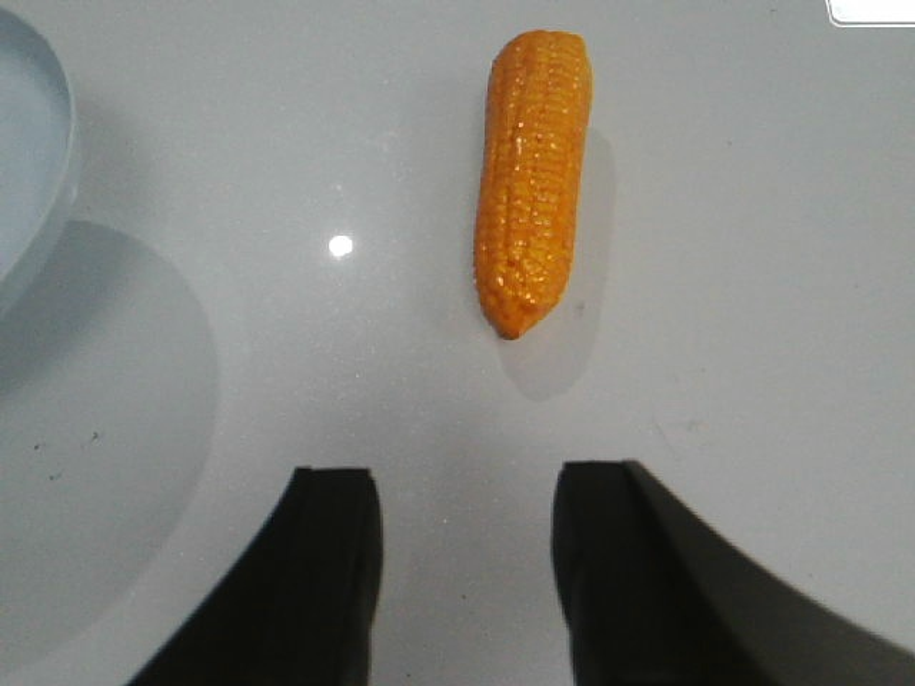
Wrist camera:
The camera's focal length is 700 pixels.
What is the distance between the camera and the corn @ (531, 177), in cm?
26.7
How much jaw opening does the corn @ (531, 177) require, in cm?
3.8
